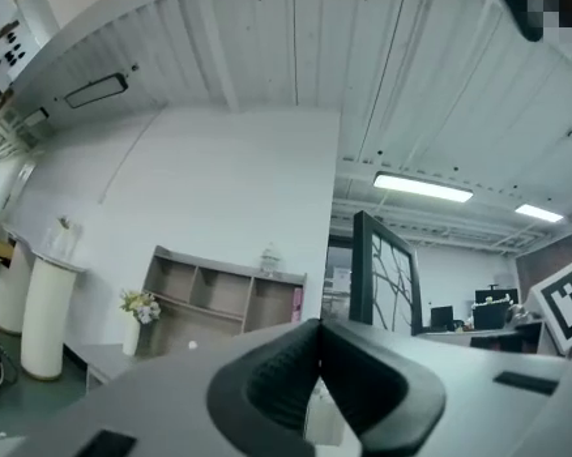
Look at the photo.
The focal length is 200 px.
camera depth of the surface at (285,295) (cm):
98.6
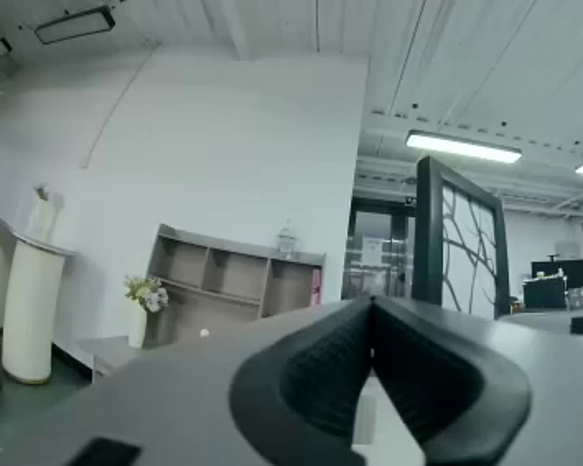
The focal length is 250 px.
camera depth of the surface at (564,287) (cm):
129.1
